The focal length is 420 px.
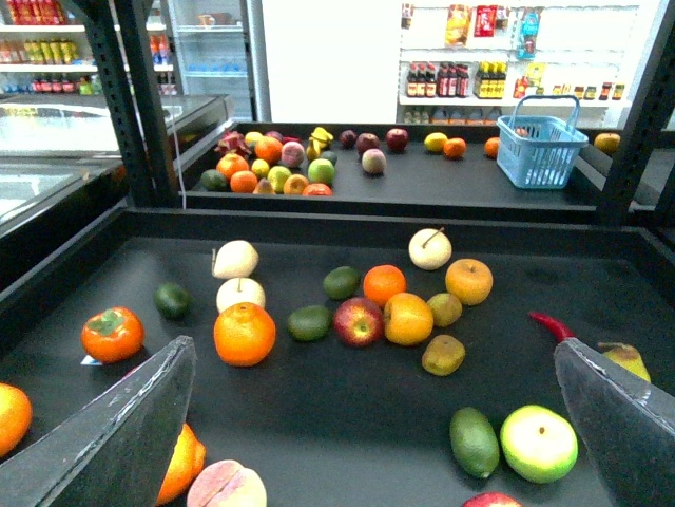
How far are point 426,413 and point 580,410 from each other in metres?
0.539

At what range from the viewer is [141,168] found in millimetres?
986

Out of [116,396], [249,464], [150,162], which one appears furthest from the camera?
[150,162]

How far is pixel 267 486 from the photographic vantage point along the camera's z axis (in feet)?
1.656

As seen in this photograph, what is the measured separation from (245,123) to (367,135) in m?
0.543

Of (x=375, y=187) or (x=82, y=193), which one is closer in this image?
(x=82, y=193)

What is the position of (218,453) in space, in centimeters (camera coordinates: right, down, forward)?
(-15.4, 25.3, 54.1)

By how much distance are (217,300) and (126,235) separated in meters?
0.428

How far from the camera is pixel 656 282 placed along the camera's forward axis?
2.756 ft

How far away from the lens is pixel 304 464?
0.531m

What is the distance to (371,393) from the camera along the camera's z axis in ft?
2.050

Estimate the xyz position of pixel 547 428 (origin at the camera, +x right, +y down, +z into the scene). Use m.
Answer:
(0.254, 0.204, 0.502)

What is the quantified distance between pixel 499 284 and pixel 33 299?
2.905 feet

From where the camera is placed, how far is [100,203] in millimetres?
1029

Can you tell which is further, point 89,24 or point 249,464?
point 89,24

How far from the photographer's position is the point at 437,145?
163.8 centimetres

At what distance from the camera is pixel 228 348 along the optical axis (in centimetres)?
63.6

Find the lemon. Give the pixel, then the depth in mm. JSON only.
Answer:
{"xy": [435, 142], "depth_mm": 1636}
